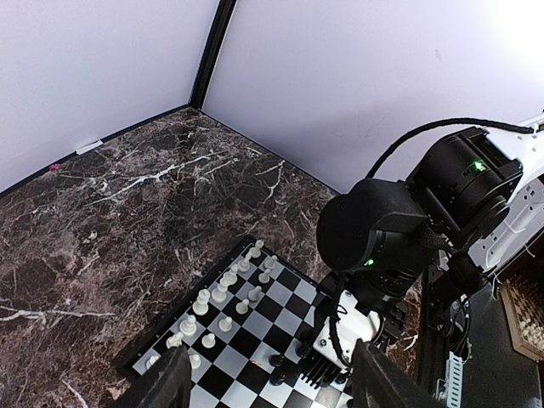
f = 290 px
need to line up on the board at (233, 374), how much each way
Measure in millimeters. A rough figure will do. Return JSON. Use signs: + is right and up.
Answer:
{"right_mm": -39, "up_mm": -208}
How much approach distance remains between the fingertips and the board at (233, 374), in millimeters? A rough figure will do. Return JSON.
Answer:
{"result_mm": 127}
